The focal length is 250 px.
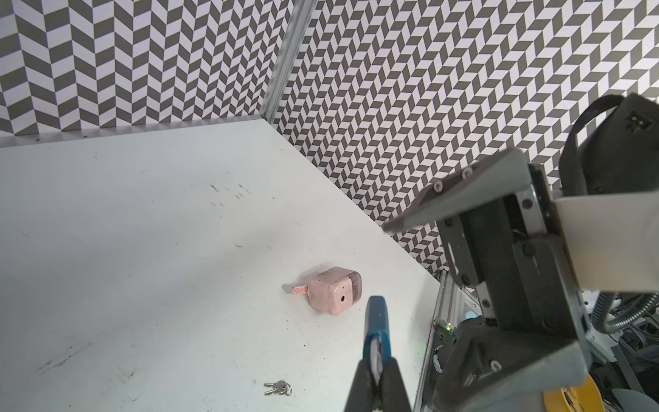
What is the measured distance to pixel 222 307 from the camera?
15.51 inches

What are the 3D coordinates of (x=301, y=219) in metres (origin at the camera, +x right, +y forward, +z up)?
(-0.057, 0.597, -0.035)

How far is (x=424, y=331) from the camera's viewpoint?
1.779 ft

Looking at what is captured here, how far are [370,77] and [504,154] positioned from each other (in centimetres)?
64.1

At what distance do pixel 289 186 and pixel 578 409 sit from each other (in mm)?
977

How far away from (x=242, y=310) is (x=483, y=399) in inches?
14.54

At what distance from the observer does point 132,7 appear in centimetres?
46.9

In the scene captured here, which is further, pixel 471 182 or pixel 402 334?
pixel 402 334

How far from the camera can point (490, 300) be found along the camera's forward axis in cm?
13.9

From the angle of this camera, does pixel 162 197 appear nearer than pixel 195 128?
Yes

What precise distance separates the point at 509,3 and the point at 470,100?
0.567 feet

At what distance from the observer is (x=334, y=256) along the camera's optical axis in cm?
56.9

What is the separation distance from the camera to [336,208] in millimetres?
691

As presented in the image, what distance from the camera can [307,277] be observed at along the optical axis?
0.50 meters

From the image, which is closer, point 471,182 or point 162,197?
point 471,182

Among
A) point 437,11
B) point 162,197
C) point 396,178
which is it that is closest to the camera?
point 162,197

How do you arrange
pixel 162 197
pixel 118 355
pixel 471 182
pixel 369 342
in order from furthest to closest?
pixel 162 197, pixel 118 355, pixel 471 182, pixel 369 342

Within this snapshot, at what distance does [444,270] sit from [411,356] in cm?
34.6

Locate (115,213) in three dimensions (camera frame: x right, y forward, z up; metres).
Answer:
(-0.304, 0.425, -0.014)

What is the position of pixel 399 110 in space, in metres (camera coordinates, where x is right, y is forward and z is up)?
(0.192, 0.676, 0.235)

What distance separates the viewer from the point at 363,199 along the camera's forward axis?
2.674 feet

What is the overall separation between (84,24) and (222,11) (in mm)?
220

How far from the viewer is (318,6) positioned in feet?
2.27
